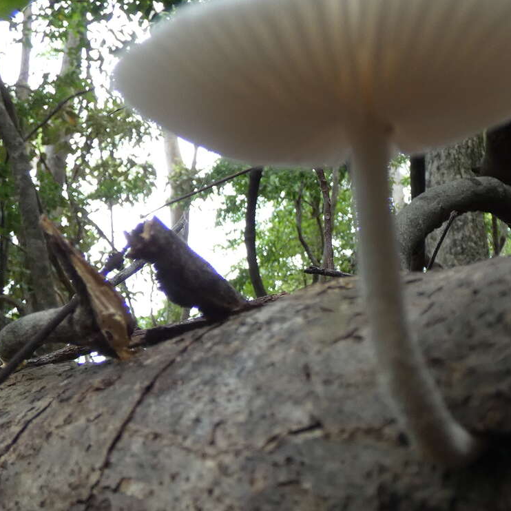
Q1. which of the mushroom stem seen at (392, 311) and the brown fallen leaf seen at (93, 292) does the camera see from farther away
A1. the brown fallen leaf

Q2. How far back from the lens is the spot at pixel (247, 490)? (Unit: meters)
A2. 0.22 meters

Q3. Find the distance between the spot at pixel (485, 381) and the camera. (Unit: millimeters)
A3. 196 millimeters

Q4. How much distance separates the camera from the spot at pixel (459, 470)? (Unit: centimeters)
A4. 19 centimeters

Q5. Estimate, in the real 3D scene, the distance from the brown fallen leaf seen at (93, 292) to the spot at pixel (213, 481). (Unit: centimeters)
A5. 8 centimeters

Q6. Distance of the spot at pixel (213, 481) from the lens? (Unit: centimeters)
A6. 22 centimeters

